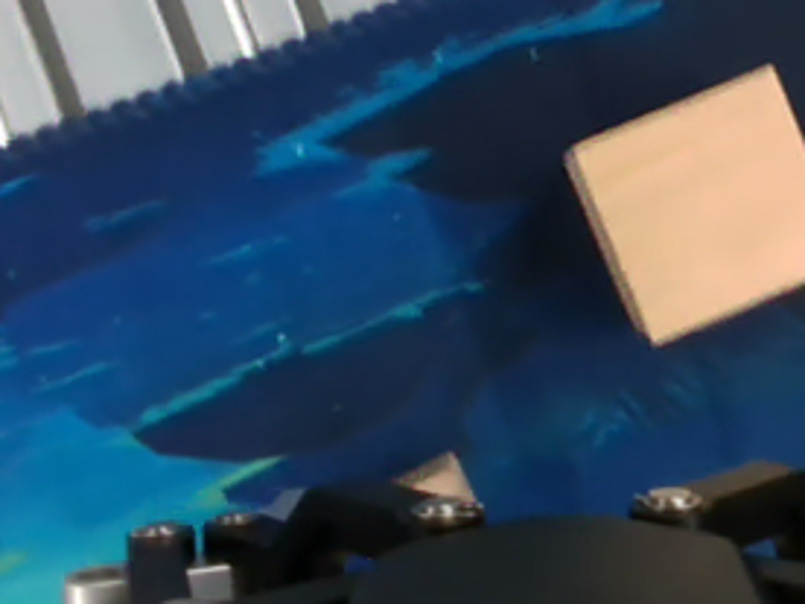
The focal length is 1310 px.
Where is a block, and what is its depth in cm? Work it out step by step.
Position in the image: (701, 188)
Edges: (667, 109), (750, 308)
Size in the image = √((750 − 667)² + (308 − 109)²) = 216 px
True size ≈ 6.0 cm
Distance = focal length × true size ÷ size in the image = 1310 × 6.0 ÷ 216 = 36.4 cm
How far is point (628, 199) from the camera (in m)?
0.365
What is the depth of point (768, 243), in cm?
36.7
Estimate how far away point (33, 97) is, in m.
0.415
